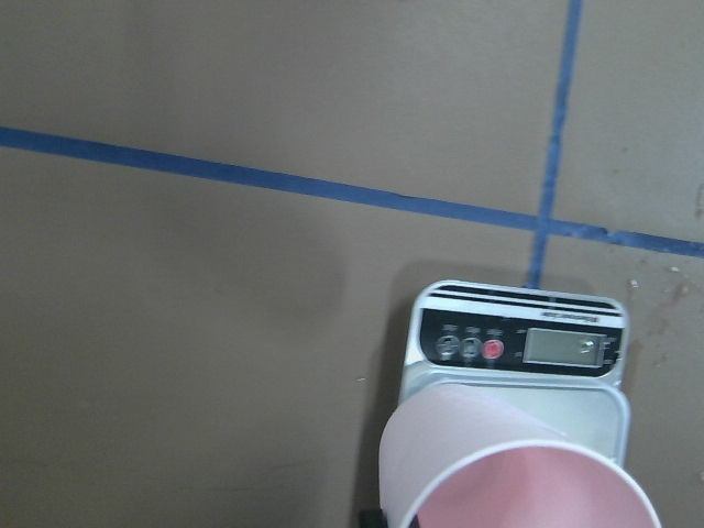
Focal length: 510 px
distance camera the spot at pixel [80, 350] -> In this image, the depth of the spot at pixel [80, 350] is roughly 0.283 m.
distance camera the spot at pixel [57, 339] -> In this image, the depth of the spot at pixel [57, 339] is roughly 0.280 m.
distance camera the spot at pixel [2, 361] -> In this image, the depth of the spot at pixel [2, 361] is roughly 0.275 m.
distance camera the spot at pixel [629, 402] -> In this image, the depth of the spot at pixel [629, 402] is roughly 0.361 m.
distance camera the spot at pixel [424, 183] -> In this image, the depth of the spot at pixel [424, 183] is roughly 0.317 m.
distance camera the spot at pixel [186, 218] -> In this image, the depth of the spot at pixel [186, 218] is roughly 0.289 m.
